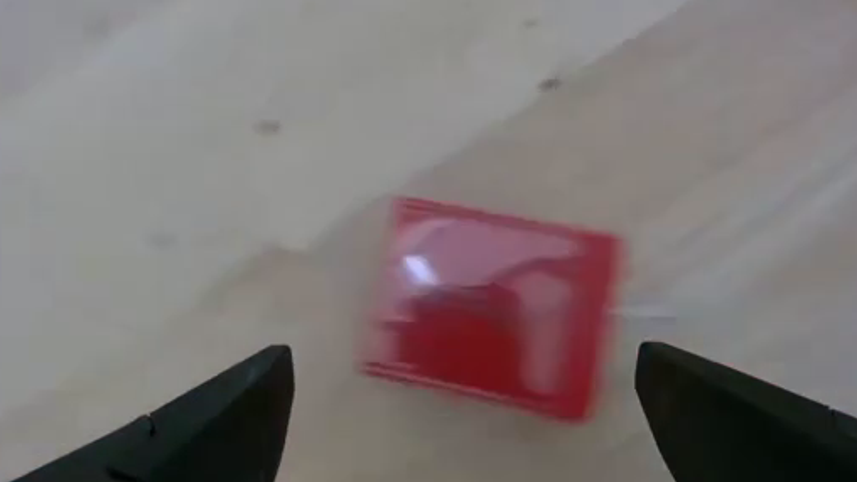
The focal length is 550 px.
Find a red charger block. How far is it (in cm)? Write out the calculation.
Position in the image: (495, 295)
Endpoints: (474, 395), (510, 215)
Size in pixels = √((510 − 474)² + (395 − 215)²) = 184 px
Actual size ≈ 5.4 cm
Distance from the camera = focal length × actual size ÷ size in pixels = 550 × 5.4 ÷ 184 = 16.1 cm
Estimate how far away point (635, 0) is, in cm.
18.7
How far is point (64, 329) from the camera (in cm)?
19.2
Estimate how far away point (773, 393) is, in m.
0.08
